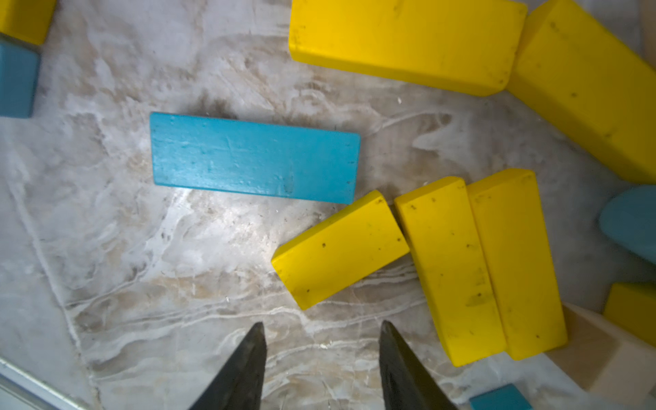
Operator: Which way does the yellow bar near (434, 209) slide in the picture if it's pulled away from the teal block near (229, 155), right or left?
Robot: right
Operator: For someone standing behind the camera and facing the same way, is the yellow bar to their right or left of the teal block near (229, 155)?
Robot: right
